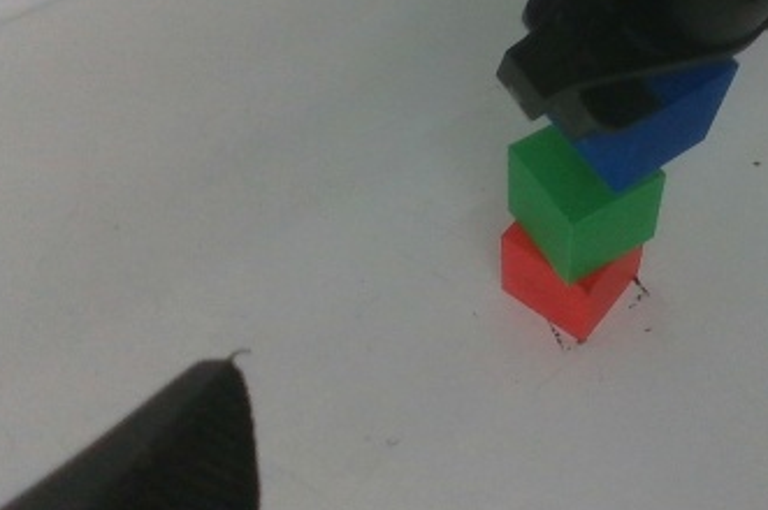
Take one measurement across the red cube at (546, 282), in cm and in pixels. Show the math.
Actual size: about 6.0 cm
Edges: (502, 274), (621, 296)
Apparent size = sqrt((621 - 502)^2 + (296 - 274)^2) = 121 px
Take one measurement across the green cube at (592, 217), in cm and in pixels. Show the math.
Actual size: about 7.0 cm
Edges: (508, 184), (646, 239)
Apparent size = sqrt((646 - 508)^2 + (239 - 184)^2) = 149 px
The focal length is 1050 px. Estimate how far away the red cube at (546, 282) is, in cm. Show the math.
Distance from the camera = focal length * actual size / apparent size = 1050 * 6.0 / 121 = 52.1 cm
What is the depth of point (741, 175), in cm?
58.5
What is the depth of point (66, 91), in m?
0.617
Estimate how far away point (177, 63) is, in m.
0.634
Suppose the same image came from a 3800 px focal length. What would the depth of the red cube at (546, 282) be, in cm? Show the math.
Distance from the camera = focal length * actual size / apparent size = 3800 * 6.0 / 121 = 188.4 cm
